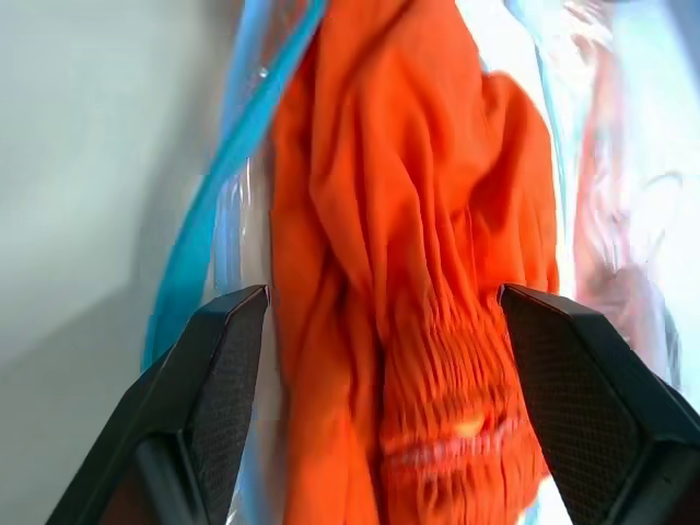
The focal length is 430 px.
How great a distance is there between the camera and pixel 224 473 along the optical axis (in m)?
0.07

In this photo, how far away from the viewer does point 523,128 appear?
6.25 inches

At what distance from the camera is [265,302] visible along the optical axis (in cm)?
10.0

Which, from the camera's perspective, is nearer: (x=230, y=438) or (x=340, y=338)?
(x=230, y=438)

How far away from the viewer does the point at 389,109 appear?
119 millimetres

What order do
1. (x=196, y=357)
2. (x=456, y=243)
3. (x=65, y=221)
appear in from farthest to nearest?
1. (x=456, y=243)
2. (x=65, y=221)
3. (x=196, y=357)

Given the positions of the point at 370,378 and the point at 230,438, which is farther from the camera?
the point at 370,378

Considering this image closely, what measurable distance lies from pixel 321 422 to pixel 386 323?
0.03 m

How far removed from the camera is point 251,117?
0.370ft

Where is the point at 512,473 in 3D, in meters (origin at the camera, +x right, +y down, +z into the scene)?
(0.043, 0.055, 0.111)

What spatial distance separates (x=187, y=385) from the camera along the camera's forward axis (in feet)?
0.21

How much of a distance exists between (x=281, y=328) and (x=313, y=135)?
0.171 feet

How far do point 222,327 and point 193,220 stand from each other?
0.04 metres

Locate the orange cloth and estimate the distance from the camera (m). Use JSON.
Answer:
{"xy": [415, 273], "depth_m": 0.117}

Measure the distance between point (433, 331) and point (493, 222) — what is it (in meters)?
0.05

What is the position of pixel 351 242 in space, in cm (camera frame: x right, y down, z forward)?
(0.2, -0.5, 11.4)

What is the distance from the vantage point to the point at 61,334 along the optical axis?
0.289ft

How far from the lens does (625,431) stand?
2.40 inches
